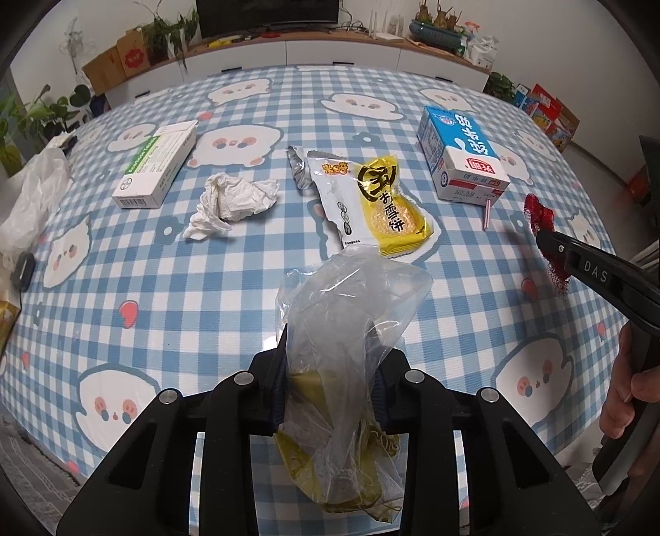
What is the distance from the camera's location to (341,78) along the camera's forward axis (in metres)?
0.32

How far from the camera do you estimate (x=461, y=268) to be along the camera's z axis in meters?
0.18

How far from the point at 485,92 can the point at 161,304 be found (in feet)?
6.01

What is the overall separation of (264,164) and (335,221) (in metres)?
0.10

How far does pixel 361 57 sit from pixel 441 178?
1.23m

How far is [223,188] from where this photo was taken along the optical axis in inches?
6.71

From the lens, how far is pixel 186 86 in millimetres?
323

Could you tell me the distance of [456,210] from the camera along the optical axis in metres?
0.21

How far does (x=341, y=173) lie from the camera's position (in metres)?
0.20

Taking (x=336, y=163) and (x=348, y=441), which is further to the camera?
(x=336, y=163)

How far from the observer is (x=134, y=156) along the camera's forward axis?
23.3 cm

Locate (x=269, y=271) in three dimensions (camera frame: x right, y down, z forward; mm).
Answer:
(-41, 0, 175)

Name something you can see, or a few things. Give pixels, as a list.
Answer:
- clear bag (347, 313)

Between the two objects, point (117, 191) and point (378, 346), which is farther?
point (117, 191)

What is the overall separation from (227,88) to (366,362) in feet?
1.41

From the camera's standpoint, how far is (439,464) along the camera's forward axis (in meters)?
0.04

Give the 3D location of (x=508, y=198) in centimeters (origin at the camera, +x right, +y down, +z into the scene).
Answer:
(20.5, -8.2, 22.6)

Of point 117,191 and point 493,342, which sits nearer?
point 493,342
